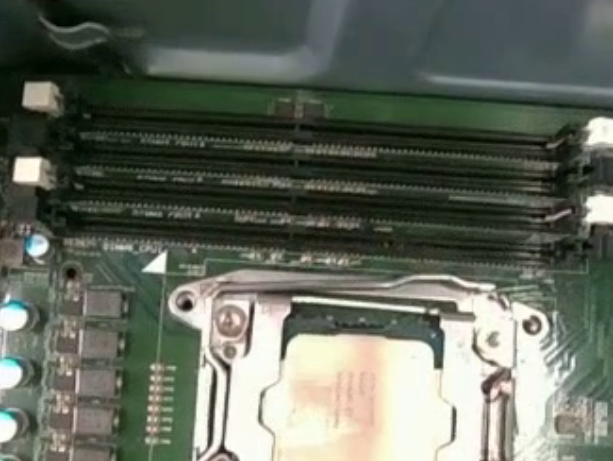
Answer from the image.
Estimate how far from the lens pixel [91, 371] is. Use cm. Answer: 18.8 cm
Now find how far the metal-framed socket @ [221, 414] is from the cpu @ [361, 409]. Use cm. Answer: 3.6 cm
Estimate the distance between the camera and the cpu @ [361, 409]. Use cm. Answer: 19.1 cm
Depth to the metal-framed socket @ [221, 414], please. Use cm. Answer: 19.1 cm
